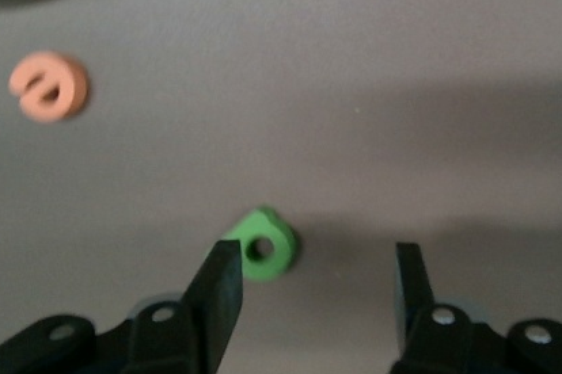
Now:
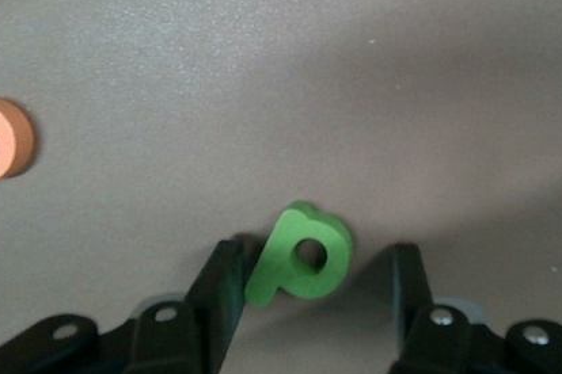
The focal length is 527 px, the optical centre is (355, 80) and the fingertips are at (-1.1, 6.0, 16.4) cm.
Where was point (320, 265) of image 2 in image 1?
[267, 257]
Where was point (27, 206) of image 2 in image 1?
[68, 150]
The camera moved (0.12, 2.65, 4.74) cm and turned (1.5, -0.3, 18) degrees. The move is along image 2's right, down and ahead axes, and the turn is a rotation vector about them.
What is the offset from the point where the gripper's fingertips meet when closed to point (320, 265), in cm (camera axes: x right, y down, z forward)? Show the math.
In image 1: (267, 257)
Lens distortion: small
Corrected for the turn = (267, 257) rotated by (-1.5, 0.3, -18) degrees = (331, 291)
Shift in y = 291 - 265 = 26 px
Pixels from centre = 291 - 80 = 211 px
Depth = (focal length × move down - pixels from centre × move ahead) / shift = (527 × 2.65 - 211 × 4.74) / 26 = (1396.55 - 1000.14) / 26 = 396.41 / 26 = 15.2 cm
Right of the camera = (x - centre x) × depth / focal length = (320 - 355) × 15.2 / 527 = -1.0 cm
Down from the camera = (y - centre y) × depth / focal length = (265 - 80) × 15.2 / 527 = 5.3 cm
Offset = (right, down, depth) - fingertips = (-1.0, 5.3, 15.2) - (-1.1, 6.0, 16.4) = (0.1, -0.7, -1.2) cm
Would closing now pinch that exact spot? yes
